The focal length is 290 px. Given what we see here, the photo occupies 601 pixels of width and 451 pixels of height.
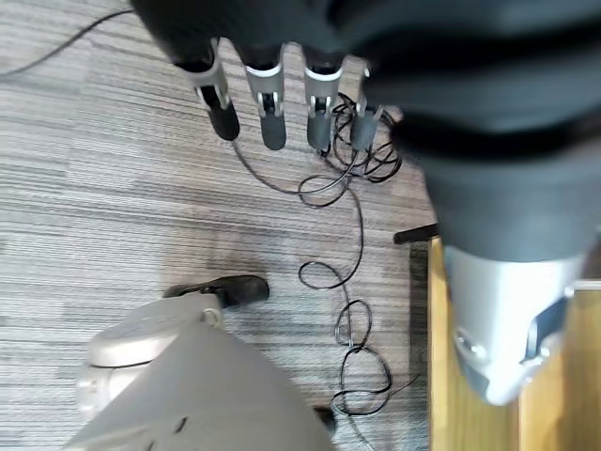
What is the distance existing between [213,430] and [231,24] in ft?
0.43

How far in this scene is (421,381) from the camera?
0.65 metres

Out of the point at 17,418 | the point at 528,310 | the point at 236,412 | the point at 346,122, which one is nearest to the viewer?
the point at 528,310

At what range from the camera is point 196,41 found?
0.08 m

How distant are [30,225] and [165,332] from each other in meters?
0.43

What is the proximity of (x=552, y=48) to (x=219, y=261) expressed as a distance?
57.4 centimetres

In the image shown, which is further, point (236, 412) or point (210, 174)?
point (210, 174)

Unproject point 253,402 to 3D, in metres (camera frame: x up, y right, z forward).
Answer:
(-0.072, -0.023, 0.132)

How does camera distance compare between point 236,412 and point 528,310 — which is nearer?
point 528,310

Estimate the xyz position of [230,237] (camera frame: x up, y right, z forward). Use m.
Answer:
(0.010, -0.150, 0.585)

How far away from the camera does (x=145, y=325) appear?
0.29 metres

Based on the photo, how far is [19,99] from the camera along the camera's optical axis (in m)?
0.52

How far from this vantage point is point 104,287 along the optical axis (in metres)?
0.52

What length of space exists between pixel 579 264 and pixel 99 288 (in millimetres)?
630

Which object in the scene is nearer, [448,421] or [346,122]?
[448,421]

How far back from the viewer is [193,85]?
0.11 metres

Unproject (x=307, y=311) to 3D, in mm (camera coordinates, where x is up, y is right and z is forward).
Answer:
(-144, 5, 606)

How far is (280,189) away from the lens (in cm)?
62.2

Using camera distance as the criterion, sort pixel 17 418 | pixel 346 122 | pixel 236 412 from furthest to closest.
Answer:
pixel 346 122, pixel 17 418, pixel 236 412

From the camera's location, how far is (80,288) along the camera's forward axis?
0.52 m

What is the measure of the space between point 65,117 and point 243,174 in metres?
0.33

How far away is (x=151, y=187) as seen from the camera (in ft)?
1.84

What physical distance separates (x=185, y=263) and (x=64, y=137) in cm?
31.3
